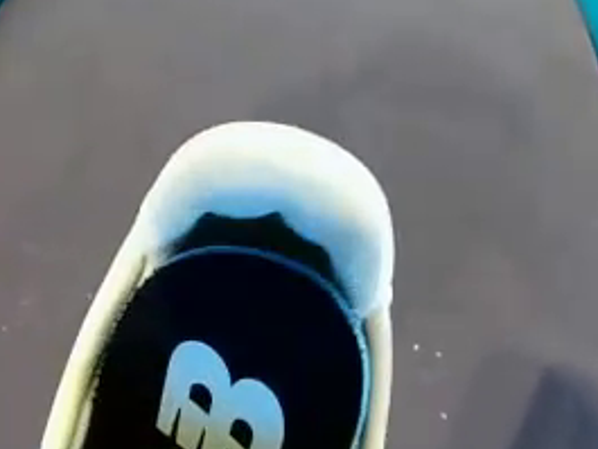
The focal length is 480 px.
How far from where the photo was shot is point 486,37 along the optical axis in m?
0.28

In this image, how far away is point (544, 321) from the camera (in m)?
0.22

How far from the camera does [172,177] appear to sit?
3.30 inches

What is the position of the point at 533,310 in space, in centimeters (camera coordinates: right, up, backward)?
(12.1, -3.6, -21.8)

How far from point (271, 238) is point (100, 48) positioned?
0.18 metres

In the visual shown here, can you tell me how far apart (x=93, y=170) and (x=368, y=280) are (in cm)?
14.5

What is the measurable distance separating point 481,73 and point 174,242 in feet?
0.80

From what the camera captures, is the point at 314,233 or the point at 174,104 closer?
the point at 314,233

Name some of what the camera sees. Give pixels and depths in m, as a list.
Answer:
- dark insole (220, 371): 0.092 m

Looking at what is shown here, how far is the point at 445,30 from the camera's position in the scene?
0.27m

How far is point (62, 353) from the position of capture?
16.1 cm

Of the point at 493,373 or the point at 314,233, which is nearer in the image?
the point at 314,233

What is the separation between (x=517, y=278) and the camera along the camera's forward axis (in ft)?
0.72

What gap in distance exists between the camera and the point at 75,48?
8.31 inches

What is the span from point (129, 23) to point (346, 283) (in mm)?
200

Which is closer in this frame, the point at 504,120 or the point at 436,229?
the point at 436,229

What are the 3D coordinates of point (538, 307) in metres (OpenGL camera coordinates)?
(0.124, -0.035, -0.219)

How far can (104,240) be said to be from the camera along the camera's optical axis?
180mm
